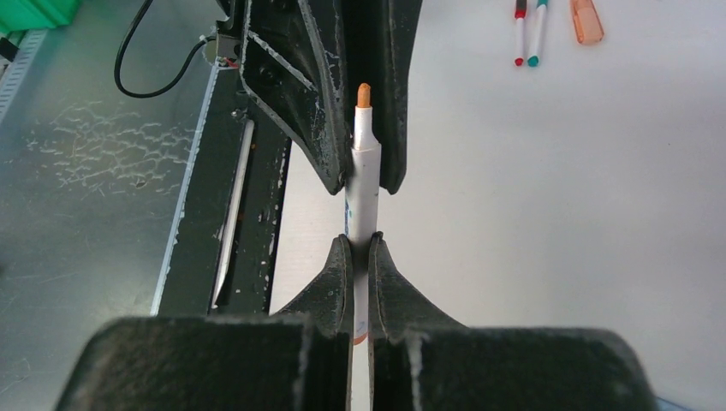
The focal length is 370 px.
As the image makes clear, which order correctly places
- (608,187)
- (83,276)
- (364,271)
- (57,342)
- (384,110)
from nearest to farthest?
1. (364,271)
2. (384,110)
3. (608,187)
4. (57,342)
5. (83,276)

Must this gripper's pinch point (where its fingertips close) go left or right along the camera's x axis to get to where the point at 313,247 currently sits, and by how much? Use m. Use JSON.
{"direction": "left", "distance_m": 0.054}

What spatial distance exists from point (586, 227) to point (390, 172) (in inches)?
11.73

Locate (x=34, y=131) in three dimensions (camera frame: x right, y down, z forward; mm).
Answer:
(-487, -109, 536)

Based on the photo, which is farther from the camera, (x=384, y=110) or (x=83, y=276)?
(x=83, y=276)

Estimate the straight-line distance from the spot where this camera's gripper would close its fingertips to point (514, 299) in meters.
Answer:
0.246

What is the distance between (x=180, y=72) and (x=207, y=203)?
227 mm

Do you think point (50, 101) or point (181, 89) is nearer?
point (181, 89)

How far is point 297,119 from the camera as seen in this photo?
14.9cm

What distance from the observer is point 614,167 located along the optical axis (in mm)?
373

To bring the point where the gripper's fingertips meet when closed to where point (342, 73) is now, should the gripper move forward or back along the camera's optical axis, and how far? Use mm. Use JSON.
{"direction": "back", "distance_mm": 24}

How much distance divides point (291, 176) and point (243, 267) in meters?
0.116

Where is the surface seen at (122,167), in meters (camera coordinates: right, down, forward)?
(-0.319, -0.050, 0.480)

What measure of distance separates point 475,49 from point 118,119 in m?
0.495

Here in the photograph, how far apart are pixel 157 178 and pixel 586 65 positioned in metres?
0.537

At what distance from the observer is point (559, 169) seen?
1.252 feet

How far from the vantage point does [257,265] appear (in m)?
0.395

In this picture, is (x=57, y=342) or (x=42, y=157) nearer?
(x=57, y=342)

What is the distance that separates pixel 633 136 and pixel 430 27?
27.5cm

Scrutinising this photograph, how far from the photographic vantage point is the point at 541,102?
0.416 meters

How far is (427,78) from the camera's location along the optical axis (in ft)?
1.497

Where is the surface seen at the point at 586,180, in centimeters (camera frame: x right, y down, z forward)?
(22.3, -2.6, 37.3)

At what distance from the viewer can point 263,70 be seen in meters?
0.160

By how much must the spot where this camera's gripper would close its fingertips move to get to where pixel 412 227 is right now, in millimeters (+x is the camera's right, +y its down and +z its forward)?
(49, 6, 235)

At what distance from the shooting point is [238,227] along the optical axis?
1.377 feet

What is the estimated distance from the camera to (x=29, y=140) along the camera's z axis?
531 millimetres

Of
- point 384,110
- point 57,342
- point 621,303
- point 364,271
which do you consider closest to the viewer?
point 364,271
